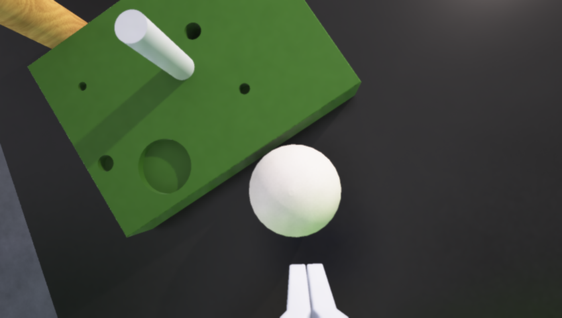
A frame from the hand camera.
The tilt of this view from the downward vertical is 6°.
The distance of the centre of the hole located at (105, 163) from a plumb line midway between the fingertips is 140 mm.
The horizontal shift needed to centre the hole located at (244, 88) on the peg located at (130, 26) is 43 mm.
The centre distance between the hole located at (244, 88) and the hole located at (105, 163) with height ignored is 102 mm.
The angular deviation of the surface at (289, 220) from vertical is 55°.
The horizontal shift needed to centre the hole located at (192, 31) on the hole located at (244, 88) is 51 mm.
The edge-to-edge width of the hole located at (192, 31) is 11 mm.
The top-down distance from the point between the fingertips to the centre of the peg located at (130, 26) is 137 mm.
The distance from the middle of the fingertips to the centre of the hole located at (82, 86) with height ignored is 179 mm.
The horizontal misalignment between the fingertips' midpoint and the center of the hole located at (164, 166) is 103 mm.
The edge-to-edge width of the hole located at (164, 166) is 35 mm.
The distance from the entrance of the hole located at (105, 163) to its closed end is 7 mm.
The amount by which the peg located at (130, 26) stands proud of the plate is 60 mm.
